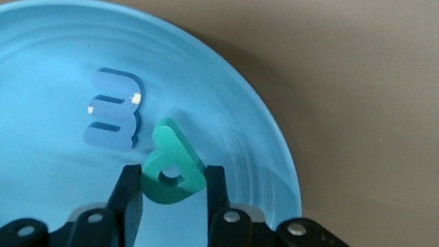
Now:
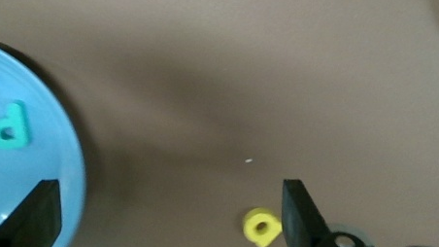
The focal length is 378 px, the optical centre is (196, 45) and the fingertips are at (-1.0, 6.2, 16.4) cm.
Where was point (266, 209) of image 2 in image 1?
out of view
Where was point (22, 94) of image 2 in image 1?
[196, 95]
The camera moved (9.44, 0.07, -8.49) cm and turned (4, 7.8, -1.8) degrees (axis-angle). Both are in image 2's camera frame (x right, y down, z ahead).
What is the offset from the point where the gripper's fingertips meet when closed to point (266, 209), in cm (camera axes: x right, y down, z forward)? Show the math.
Match in image 1: out of view, so can't triangulate
Depth ≈ 28.3 cm
Right of the camera = (x − centre x) × depth ÷ focal length = (266 − 196) × 28.3 ÷ 378 = 5.2 cm
Down from the camera = (y − centre y) × depth ÷ focal length = (209 − 45) × 28.3 ÷ 378 = 12.3 cm
From the fingertips = (right, down, depth) − fingertips = (5.2, 12.3, 28.3) − (-1.0, 6.2, 16.4) = (6.2, 6.1, 11.9) cm
Between the fingers? no
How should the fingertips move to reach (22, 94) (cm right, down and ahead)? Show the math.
Match in image 1: (196, 95)
Lens distortion: small
Without the rotation = (196, 95) rotated by (-4, -7.8, 1.8) degrees = (142, 122)
Disparity in x = 142 − 22 = 120 px
Pixels from centre = 142 − 196 = -54 px
Depth = (focal length × move right − pixels from centre × move ahead) ÷ disparity = (378 × 9.44 − (-54) × (-8.49)) ÷ 120 = (3568.32 − 458.46) ÷ 120 = 3109.86 ÷ 120 = 25.9 cm
Right of the camera = (x − centre x) × depth ÷ focal length = (22 − 196) × 25.9 ÷ 378 = -11.9 cm
Down from the camera = (y − centre y) × depth ÷ focal length = (94 − 45) × 25.9 ÷ 378 = 3.4 cm
From the fingertips = (right, down, depth) − fingertips = (-11.9, 3.4, 25.9) − (-1.0, 6.2, 16.4) = (-10.9, -2.8, 9.5) cm
Between the fingers? no
